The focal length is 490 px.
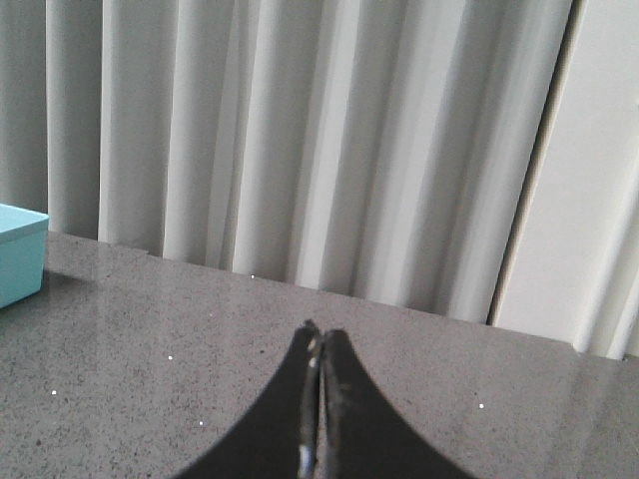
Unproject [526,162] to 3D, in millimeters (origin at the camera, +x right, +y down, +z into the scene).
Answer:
(281, -92, 679)

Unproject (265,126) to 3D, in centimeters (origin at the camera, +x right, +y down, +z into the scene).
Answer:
(-8.7, -15.3, 72.7)

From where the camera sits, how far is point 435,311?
2.560ft

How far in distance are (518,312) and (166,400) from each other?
51.3 centimetres

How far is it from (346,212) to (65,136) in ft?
1.533

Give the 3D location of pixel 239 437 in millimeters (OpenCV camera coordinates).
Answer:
(-12, 30, 70)

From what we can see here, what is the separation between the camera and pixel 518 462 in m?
0.463

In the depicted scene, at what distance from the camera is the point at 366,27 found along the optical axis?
2.190 ft

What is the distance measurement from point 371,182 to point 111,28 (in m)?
0.443

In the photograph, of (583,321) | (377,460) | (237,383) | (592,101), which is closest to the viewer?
(377,460)

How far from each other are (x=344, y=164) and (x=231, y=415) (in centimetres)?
39.3

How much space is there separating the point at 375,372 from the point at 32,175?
66.0 cm

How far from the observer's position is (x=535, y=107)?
2.150 feet

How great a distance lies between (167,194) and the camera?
0.799m

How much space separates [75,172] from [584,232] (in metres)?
0.787

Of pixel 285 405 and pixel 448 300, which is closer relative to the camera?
pixel 285 405

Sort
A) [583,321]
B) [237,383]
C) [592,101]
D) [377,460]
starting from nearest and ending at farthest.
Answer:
[377,460], [237,383], [592,101], [583,321]

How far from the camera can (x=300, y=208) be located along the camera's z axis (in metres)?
0.775

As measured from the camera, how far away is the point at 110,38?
0.723 metres

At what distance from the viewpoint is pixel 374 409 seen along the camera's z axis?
0.079 metres

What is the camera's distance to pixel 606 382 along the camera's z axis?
62.6 centimetres

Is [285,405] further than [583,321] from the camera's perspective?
No

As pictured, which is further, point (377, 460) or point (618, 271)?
point (618, 271)
